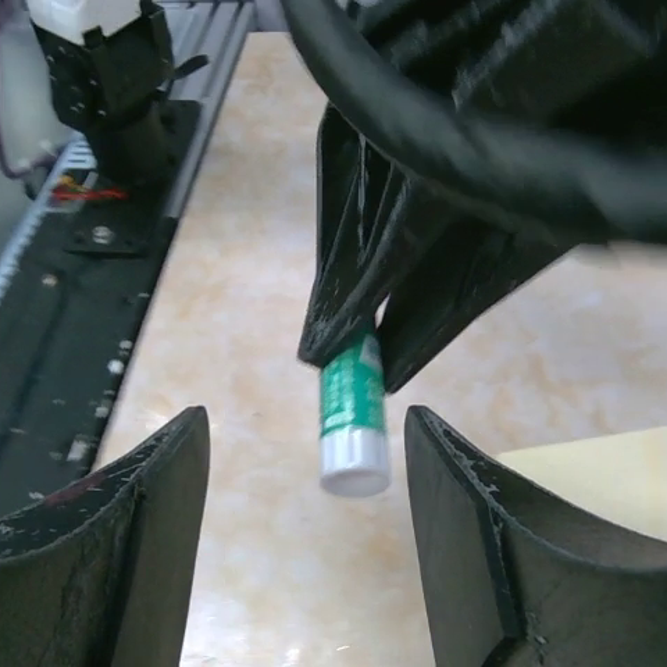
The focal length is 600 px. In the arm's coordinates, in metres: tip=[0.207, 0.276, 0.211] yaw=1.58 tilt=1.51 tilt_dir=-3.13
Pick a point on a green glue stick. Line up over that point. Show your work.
Green glue stick: pixel (355, 443)
Spot straight below the gripper: (312, 452)
Offset right in the picture ≈ 0.011 m
Offset up in the picture ≈ 0.000 m
Picture right, in the arm's axes = (cos(yaw), sin(yaw)) = (cos(1.58), sin(1.58)) = (-0.009, 1.000)
Picture up, in the arm's axes = (-sin(yaw), cos(yaw)) = (-1.000, -0.009)
Move = offset right × picture right + offset up × picture up = 0.011 × (-0.009, 1.000) + 0.000 × (-1.000, -0.009) = (0.000, 0.011) m
Goal = tip + move = (0.207, 0.276) + (0.000, 0.011) = (0.207, 0.287) m
Length of the move = √(0.000² + 0.011²) = 0.011 m
Already lined up (within 0.02 m)? 0.011 < 0.02, so yes
